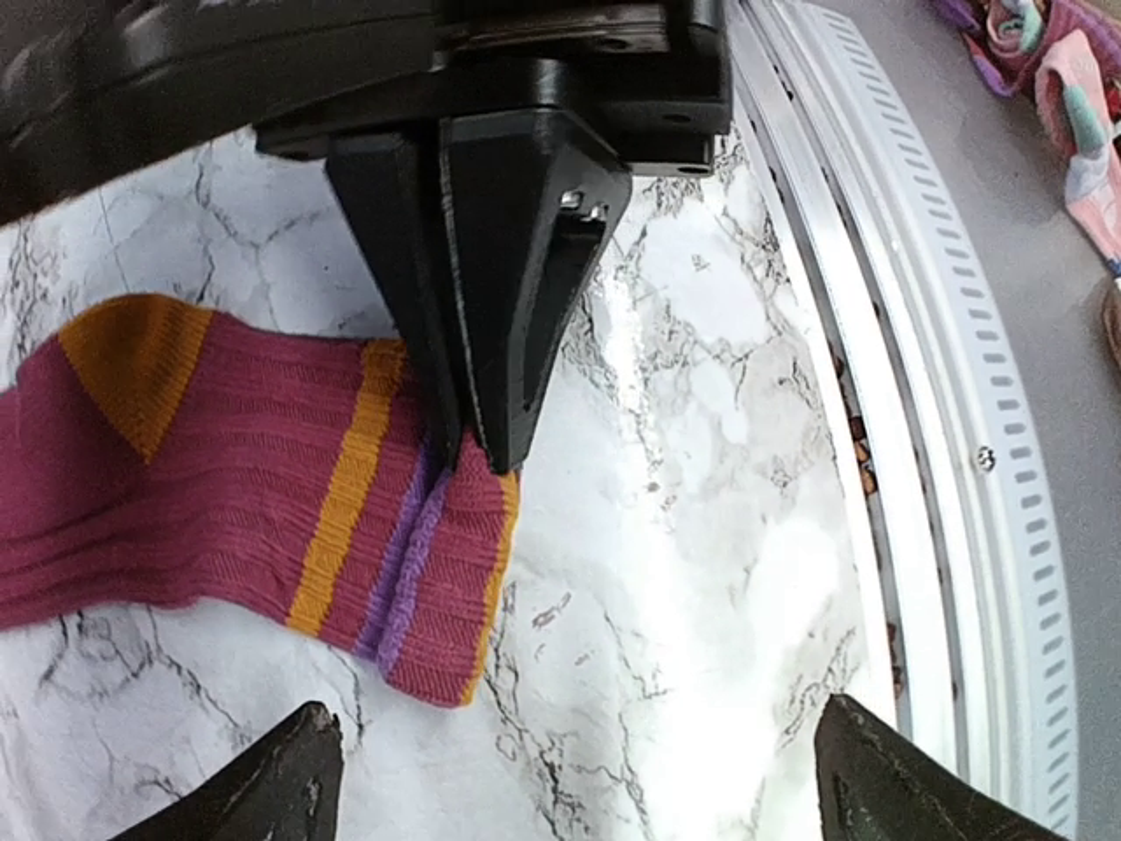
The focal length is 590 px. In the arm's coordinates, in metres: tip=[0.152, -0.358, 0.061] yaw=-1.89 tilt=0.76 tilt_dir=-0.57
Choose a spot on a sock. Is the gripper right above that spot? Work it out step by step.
Sock: pixel (193, 454)
Spot straight below the gripper: (532, 699)
Error right in the image ≈ -0.091 m
Error up in the image ≈ 0.058 m
Image right, in the arm's axes = (cos(yaw), sin(yaw)) = (cos(-1.89), sin(-1.89)) = (-0.314, -0.949)
Image up, in the arm's axes = (-sin(yaw), cos(yaw)) = (0.949, -0.314)
Move = error right * image right + error up * image up = -0.091 * (-0.314, -0.949) + 0.058 * (0.949, -0.314) = (0.084, 0.068) m
Goal = tip + move = (0.152, -0.358) + (0.084, 0.068) = (0.236, -0.290) m
Length of the move = sqrt(0.084^2 + 0.068^2) = 0.108 m
Lined up (within 0.02 m)? 0.108 >= 0.02, so no
